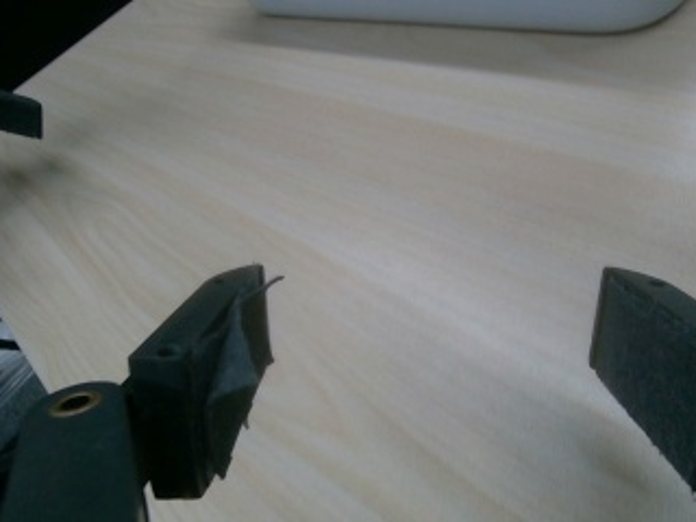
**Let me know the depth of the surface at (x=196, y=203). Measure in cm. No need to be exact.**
25 cm from the camera.

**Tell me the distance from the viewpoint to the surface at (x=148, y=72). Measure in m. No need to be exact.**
Close to 0.38 m.

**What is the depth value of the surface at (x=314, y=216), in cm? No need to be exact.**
It's about 21 cm away.

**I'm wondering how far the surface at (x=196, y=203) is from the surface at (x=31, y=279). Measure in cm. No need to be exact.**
Roughly 11 cm in a straight line.

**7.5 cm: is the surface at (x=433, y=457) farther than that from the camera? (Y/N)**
Y.

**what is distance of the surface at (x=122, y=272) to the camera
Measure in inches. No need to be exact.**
It's roughly 10 in from the lens.

